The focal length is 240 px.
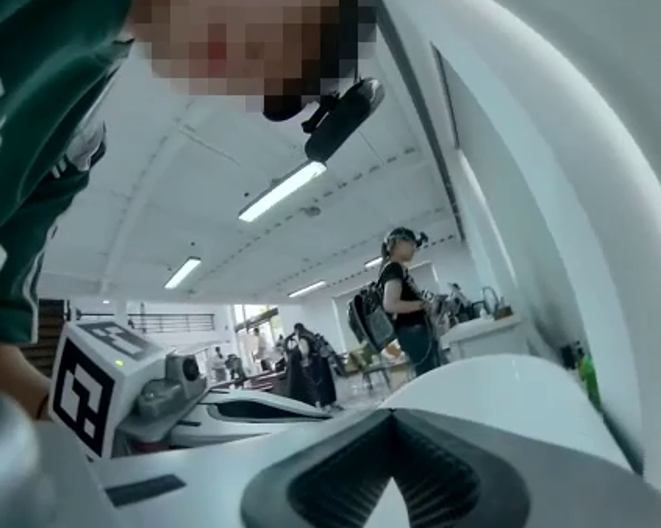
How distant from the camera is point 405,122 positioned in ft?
6.74

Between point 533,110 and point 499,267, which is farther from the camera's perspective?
point 499,267

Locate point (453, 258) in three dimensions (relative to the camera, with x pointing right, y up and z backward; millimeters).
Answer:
(2323, 138, -4060)

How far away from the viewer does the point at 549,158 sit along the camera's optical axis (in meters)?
0.29

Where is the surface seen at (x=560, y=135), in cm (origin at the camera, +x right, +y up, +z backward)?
(37.9, 24.7, -26.2)

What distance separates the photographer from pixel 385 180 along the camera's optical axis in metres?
2.60

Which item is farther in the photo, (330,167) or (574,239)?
(330,167)

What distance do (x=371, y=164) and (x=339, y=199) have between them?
1.836 feet

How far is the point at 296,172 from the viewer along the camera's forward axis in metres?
2.16

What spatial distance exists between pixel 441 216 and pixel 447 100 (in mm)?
2406

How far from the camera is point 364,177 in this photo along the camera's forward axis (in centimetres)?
273.4

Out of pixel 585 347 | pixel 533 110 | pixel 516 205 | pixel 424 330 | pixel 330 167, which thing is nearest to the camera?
pixel 533 110

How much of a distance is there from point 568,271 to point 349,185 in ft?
8.86

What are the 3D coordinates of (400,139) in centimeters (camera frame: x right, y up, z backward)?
(67.1, 131.7, -226.0)

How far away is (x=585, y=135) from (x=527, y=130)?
0.390ft

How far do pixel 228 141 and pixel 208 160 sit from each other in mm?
292

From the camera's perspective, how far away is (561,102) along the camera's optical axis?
26.0cm

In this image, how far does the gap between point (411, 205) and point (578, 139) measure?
3299mm

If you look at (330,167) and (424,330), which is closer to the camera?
(424,330)

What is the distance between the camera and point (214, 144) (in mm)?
2006

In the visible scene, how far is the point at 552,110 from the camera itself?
0.27 meters

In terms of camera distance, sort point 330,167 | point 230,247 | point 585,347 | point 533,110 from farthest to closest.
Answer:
point 230,247
point 330,167
point 585,347
point 533,110

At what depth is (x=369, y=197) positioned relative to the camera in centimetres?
305.3
